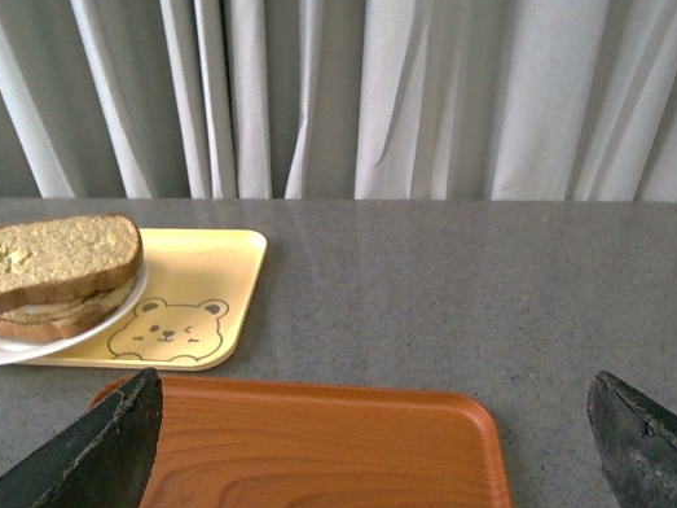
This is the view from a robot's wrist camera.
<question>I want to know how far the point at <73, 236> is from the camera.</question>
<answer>About 0.478 m.</answer>
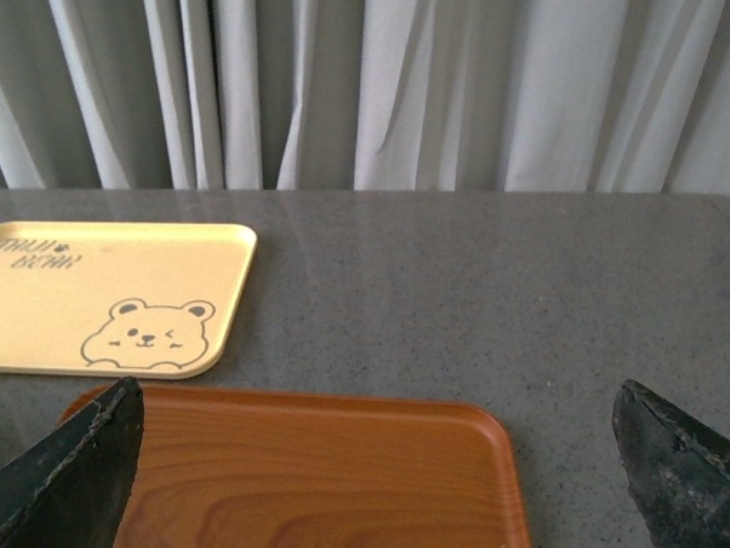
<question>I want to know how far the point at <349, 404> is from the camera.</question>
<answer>About 0.405 m.</answer>
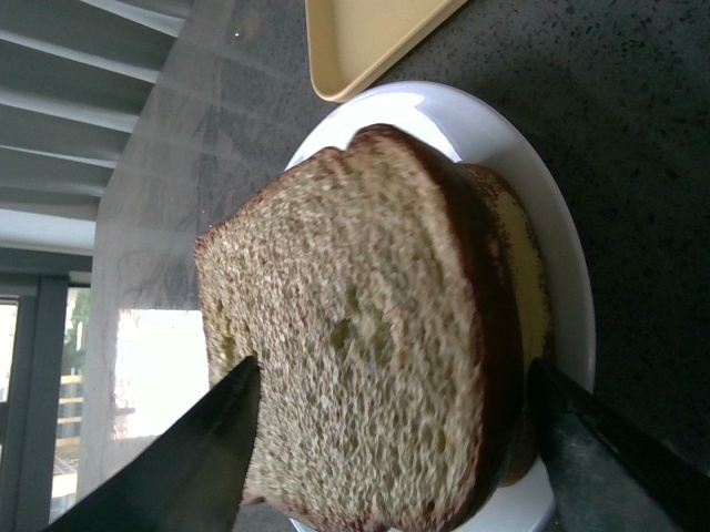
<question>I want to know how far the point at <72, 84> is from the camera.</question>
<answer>About 0.698 m.</answer>
